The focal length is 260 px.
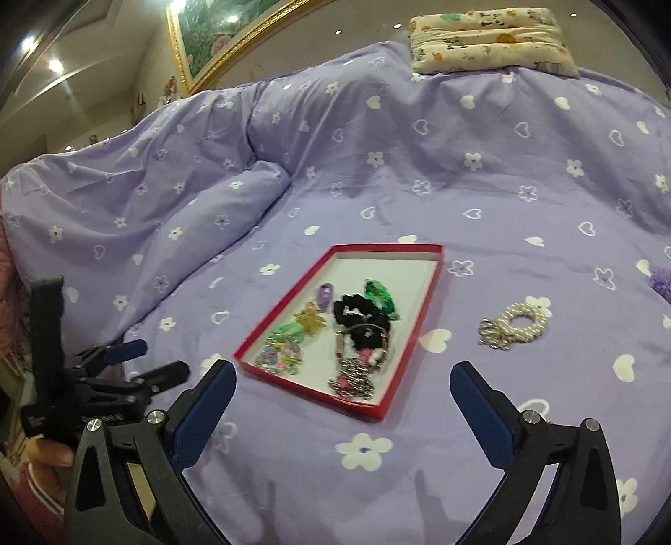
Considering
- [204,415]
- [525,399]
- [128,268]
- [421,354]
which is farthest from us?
[128,268]

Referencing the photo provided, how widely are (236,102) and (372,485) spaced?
1.15 m

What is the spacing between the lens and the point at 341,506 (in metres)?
0.14

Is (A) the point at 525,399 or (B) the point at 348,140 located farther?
(B) the point at 348,140

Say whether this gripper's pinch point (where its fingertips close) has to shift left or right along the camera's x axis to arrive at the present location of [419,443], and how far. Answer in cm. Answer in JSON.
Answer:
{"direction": "right", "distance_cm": 6.3}

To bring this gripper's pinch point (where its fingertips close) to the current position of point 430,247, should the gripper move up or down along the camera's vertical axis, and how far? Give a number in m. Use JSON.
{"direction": "up", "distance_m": 0.102}

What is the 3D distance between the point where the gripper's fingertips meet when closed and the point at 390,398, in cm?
12.2

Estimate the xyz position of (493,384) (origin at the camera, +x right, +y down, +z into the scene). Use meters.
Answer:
(0.146, 0.093, 0.204)

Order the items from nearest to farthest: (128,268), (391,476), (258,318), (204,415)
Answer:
(204,415)
(391,476)
(258,318)
(128,268)

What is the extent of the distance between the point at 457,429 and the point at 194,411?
0.659 ft

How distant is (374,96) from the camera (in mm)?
507

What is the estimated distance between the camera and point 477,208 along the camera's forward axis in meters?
0.45

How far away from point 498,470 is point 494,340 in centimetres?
14.6

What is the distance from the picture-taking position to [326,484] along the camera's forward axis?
154mm

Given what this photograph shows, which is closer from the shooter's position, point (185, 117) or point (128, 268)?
point (128, 268)

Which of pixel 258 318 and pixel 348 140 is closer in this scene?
pixel 258 318

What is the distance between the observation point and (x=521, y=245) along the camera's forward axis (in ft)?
1.12

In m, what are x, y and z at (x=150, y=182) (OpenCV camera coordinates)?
(-0.612, -0.337, 0.614)

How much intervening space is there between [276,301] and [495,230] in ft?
1.33

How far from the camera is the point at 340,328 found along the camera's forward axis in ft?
1.12

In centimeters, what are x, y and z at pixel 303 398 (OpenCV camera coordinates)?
(-3.9, 11.5, 25.0)

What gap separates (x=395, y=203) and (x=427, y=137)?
180 millimetres

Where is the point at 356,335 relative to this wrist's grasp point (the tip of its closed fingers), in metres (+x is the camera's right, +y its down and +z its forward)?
(0.017, 0.019, 0.167)

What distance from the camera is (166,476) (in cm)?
4.0

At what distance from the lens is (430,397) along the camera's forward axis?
0.711ft

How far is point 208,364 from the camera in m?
0.32

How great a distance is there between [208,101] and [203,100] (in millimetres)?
24
